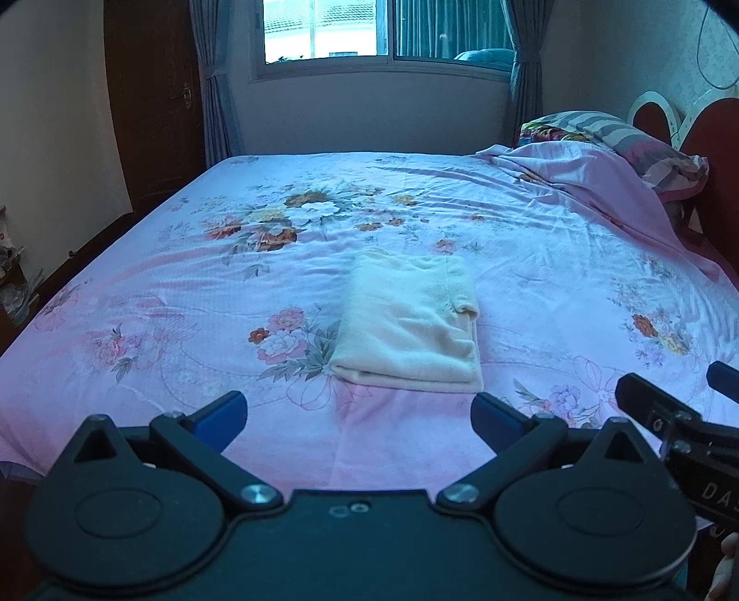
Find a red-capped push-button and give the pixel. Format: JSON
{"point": null}
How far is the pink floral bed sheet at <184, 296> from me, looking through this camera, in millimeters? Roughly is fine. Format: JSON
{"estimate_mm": 571}
